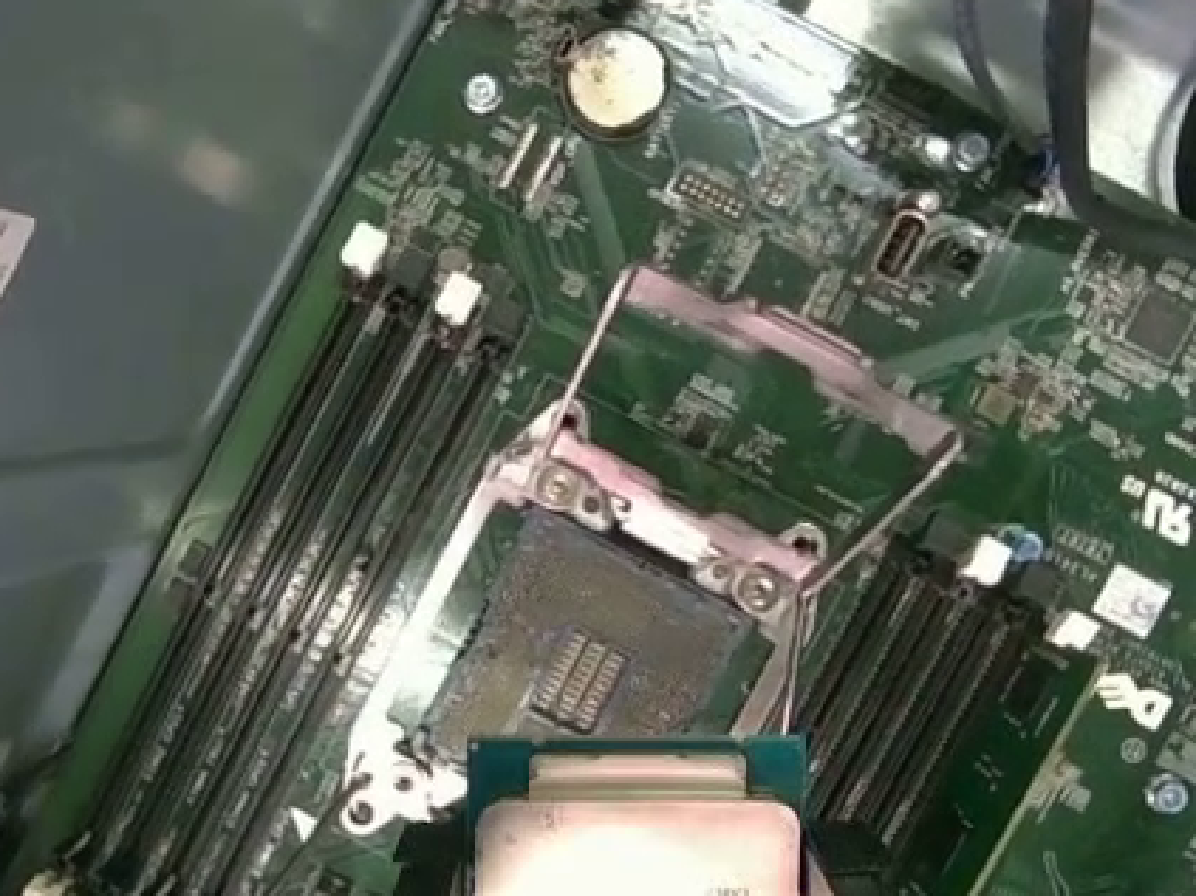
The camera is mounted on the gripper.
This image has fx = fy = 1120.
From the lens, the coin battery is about 226 millimetres away.
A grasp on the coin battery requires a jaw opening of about 21 millimetres.
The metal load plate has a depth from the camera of 232 millimetres.
